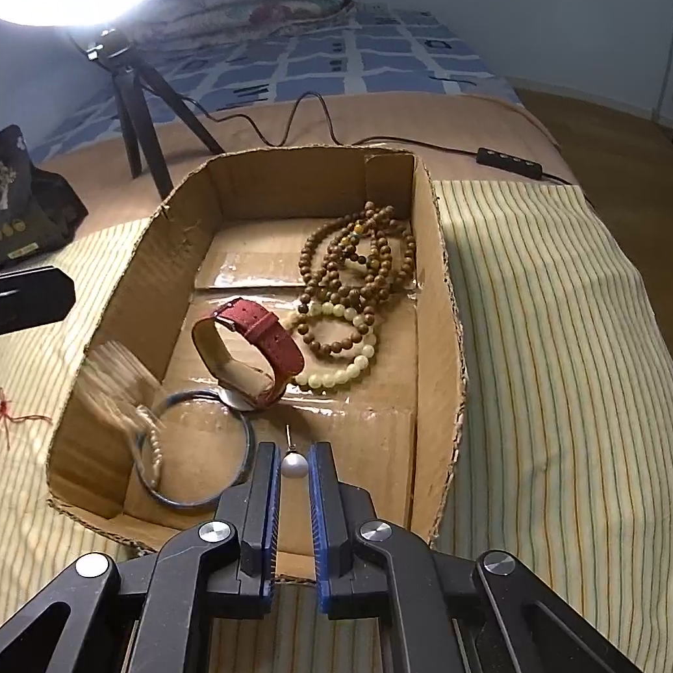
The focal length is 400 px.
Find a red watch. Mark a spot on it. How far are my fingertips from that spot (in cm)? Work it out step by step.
Where the fingertips would meet: pixel (297, 460), depth ~ 12.9 cm
Red watch: pixel (242, 316), depth ~ 18.4 cm
Ahead = object depth - fingertip depth = 18.4 - 12.9 = 5.5 cm
Right of the fingertips ~ -2.5 cm
Down from the fingertips ~ -5.2 cm
Straight-line distance = sqrt(ahead**2 + right**2 + down**2) = sqrt(5.5**2 + (-2.5)**2 + (-5.2)**2) = 8.0 cm
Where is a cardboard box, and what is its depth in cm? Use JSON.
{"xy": [235, 225], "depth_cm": 30.7}
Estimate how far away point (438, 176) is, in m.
0.325
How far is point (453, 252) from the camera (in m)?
0.261
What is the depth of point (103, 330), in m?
0.198
